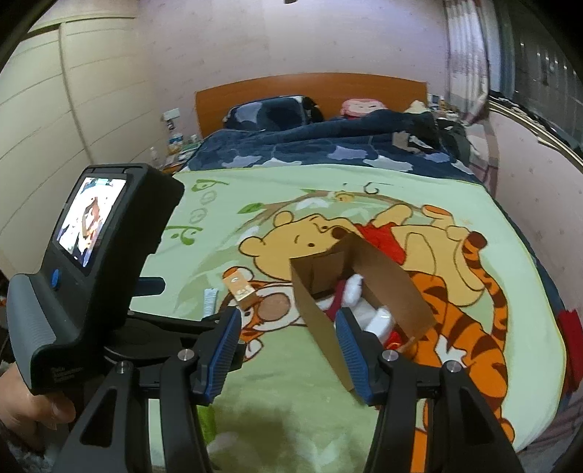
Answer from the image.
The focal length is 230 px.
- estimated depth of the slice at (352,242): not in the image
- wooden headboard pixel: (310,88)
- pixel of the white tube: (209,299)
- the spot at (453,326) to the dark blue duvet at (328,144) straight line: 110.3 cm
